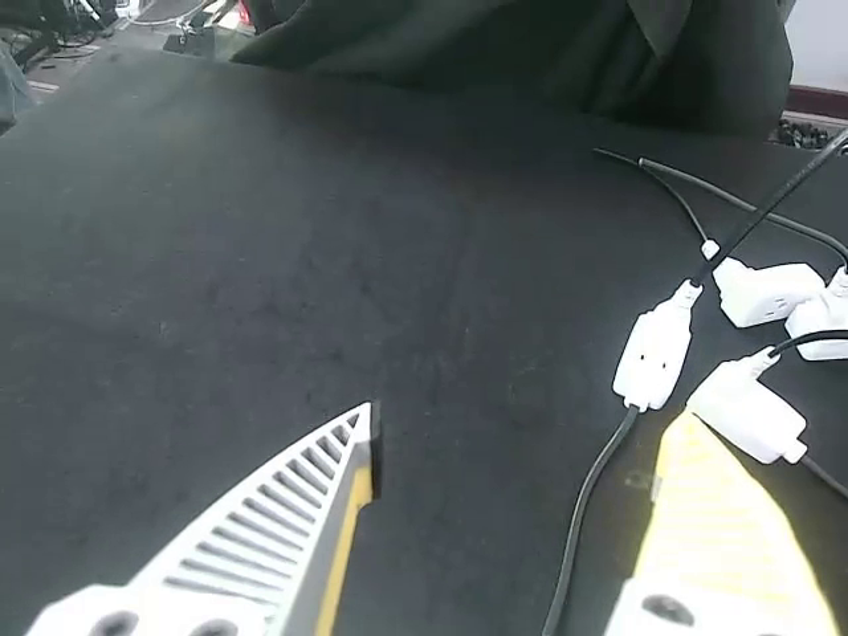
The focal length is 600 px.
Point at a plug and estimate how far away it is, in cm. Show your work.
Position in the image: (749, 412)
Edges: (725, 362), (766, 464)
Apparent span = √((766 - 725)² + (464 - 362)²) = 110 px
True span ≈ 5.4 cm
Depth = focal length · true span / apparent span = 600 · 5.4 / 110 = 29.5 cm
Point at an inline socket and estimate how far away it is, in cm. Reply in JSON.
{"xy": [652, 362], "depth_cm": 30.7}
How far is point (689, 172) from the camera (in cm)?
40.4
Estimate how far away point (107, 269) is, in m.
0.367
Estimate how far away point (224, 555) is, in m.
0.086
